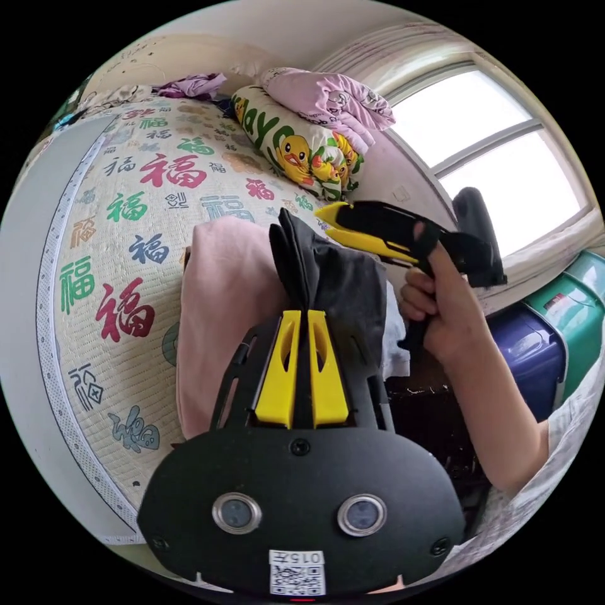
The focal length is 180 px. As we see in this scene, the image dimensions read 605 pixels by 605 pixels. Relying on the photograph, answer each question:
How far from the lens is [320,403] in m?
0.06

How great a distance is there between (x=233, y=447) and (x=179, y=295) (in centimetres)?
25.4

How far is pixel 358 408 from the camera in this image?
0.200ft

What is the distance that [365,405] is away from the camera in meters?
0.06

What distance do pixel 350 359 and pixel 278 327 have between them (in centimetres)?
4.6

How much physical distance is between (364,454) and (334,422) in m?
0.02

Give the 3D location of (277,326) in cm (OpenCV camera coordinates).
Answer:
(-1.8, 1.0, 10.4)

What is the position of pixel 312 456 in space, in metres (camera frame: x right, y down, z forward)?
(0.002, 0.044, 0.042)

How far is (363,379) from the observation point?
72mm

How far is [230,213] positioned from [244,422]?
0.43 meters

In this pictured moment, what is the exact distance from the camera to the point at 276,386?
0.07 meters

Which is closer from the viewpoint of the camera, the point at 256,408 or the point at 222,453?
the point at 222,453

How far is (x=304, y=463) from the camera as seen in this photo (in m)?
0.04

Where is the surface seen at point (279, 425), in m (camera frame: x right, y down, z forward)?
(-0.011, 0.044, 0.059)

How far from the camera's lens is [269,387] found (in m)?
0.07

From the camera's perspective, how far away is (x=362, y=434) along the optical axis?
0.05m

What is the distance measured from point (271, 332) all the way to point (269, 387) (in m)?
0.04

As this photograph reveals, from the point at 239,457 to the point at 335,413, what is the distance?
38 mm

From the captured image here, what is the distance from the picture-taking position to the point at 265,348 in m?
0.09
